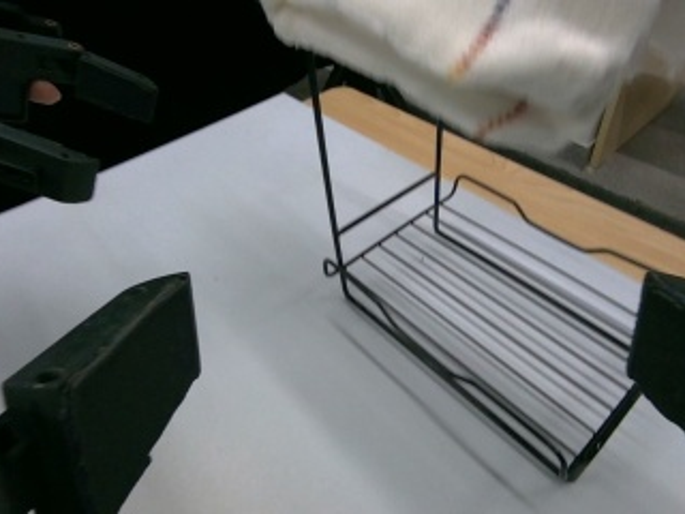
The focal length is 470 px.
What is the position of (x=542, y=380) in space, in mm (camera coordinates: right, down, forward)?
(132, 81, 298)

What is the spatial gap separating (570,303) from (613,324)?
32mm

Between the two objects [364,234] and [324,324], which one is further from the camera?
[364,234]

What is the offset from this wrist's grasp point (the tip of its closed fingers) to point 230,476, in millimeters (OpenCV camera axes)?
(-81, 123, 167)

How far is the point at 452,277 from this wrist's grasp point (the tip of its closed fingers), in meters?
0.270

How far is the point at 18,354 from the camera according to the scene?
36.3 cm

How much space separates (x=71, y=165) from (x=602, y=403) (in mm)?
314

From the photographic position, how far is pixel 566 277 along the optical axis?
1.177ft

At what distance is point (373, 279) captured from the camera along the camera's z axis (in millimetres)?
378

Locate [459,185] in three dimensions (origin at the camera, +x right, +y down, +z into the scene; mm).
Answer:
(124, -76, 485)

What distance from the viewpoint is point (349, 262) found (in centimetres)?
37.3

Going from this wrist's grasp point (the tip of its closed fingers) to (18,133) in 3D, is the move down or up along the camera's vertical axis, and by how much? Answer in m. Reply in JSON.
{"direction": "up", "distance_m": 0.055}

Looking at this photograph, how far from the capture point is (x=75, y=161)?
191 millimetres

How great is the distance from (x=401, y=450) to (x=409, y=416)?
23mm

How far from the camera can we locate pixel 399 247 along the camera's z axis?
401 mm

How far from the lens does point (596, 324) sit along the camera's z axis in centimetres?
32.4

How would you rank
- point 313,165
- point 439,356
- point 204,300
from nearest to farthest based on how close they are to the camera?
point 439,356 → point 204,300 → point 313,165

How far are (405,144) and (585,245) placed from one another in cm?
23.9

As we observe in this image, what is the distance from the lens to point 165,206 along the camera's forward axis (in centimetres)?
48.0

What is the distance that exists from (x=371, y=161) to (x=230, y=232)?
16.8cm

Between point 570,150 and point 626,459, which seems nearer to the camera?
point 626,459

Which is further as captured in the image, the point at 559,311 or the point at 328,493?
the point at 559,311

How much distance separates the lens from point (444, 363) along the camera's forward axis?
0.316 meters

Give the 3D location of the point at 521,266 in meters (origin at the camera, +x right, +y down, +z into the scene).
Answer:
(0.146, 0.008, 0.371)

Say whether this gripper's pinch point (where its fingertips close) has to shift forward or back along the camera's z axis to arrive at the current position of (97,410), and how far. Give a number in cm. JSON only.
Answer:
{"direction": "back", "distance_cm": 4.8}

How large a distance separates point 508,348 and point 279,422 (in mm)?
163

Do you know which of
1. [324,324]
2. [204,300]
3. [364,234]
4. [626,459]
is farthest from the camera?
[364,234]
